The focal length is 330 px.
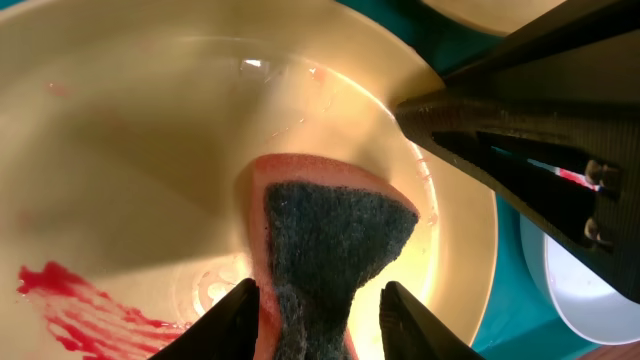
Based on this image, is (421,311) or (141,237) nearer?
(421,311)

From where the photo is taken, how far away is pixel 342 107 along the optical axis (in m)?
0.108

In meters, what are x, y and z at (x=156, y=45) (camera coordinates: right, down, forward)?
(-0.044, -0.036, 0.086)

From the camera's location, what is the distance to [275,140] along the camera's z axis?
105mm

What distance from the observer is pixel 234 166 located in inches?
4.05

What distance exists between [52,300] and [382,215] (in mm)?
101

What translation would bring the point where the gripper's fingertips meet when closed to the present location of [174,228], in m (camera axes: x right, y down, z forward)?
(-0.045, -0.019, 0.007)

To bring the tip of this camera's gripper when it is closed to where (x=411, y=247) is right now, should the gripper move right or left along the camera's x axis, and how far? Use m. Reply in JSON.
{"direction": "right", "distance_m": 0.038}

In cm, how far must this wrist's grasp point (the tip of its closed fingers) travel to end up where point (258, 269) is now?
1.9

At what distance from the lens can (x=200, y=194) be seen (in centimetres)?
10.2

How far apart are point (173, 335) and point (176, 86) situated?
0.271 ft

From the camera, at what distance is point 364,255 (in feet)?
0.294

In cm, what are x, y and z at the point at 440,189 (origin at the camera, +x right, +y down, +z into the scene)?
(4.6, 0.3, 12.6)

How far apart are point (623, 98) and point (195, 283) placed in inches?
4.54

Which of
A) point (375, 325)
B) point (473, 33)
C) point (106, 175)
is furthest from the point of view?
point (375, 325)

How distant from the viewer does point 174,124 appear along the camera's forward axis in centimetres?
9.5

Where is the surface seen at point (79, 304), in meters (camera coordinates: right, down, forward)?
(-0.074, 0.038, 0.099)

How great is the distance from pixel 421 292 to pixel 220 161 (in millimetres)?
100

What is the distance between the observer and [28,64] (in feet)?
0.253

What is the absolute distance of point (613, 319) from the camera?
0.175m

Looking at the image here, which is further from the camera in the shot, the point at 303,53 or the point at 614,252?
the point at 303,53

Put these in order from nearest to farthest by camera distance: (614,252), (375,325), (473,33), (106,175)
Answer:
(614,252) → (106,175) → (473,33) → (375,325)

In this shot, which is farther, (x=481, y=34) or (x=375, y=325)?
(x=375, y=325)

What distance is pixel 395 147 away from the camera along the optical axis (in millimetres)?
117

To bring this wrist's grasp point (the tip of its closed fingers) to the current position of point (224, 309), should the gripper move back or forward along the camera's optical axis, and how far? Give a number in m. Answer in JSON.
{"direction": "back", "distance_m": 0.023}

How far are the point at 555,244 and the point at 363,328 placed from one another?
0.107 meters

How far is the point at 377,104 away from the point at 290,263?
0.060 m
